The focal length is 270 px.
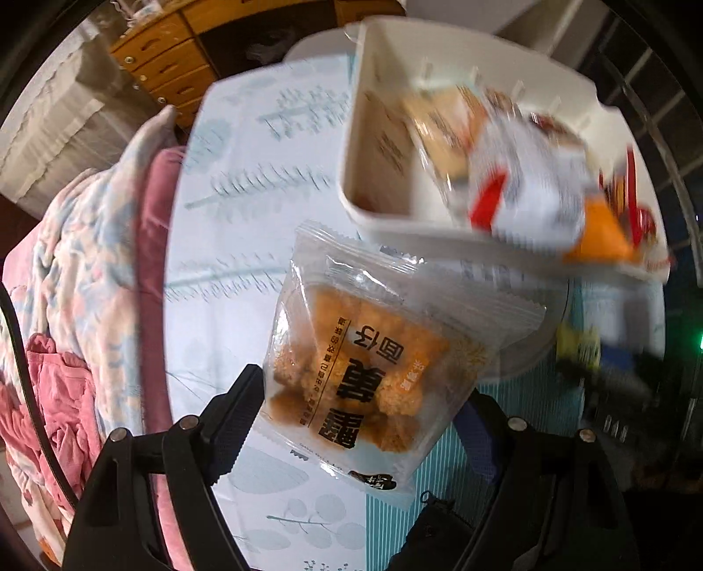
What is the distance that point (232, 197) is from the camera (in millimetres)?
249

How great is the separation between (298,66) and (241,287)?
311 millimetres

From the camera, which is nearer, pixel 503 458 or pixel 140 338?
pixel 503 458

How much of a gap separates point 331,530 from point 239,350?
21.2cm

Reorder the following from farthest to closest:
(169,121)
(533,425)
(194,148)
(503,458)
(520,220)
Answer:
(169,121) → (194,148) → (533,425) → (520,220) → (503,458)

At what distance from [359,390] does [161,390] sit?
1.642ft

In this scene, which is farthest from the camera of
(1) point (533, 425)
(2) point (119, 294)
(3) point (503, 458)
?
(2) point (119, 294)

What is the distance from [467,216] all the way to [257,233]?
7.68 inches

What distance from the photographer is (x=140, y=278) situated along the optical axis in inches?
15.64

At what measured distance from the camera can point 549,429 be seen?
0.20 m

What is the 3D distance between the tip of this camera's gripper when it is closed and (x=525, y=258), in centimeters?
14.6

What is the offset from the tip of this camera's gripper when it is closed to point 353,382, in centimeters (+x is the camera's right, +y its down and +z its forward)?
(0.1, 0.1, -1.9)

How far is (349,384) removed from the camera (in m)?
0.11

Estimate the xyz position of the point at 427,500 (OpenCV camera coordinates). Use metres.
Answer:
(0.074, 0.195, 0.200)

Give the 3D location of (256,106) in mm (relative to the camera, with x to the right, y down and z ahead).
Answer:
(-117, -240, 262)

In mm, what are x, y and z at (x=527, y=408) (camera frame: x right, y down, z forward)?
(171, 106, 205)

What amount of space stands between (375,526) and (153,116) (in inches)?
63.57

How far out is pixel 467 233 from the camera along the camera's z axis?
13.9cm

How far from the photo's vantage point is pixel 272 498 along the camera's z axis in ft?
0.70

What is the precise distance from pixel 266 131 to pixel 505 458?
1.114ft

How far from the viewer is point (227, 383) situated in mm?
229

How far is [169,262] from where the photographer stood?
9.74 inches

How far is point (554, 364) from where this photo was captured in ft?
0.68

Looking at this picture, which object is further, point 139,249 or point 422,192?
point 139,249

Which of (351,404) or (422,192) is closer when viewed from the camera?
(351,404)

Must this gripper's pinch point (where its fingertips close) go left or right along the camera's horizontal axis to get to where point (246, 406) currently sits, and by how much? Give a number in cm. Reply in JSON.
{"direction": "left", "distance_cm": 4.1}

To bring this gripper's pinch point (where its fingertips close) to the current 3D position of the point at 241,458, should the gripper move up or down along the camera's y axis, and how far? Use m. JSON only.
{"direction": "down", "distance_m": 0.125}
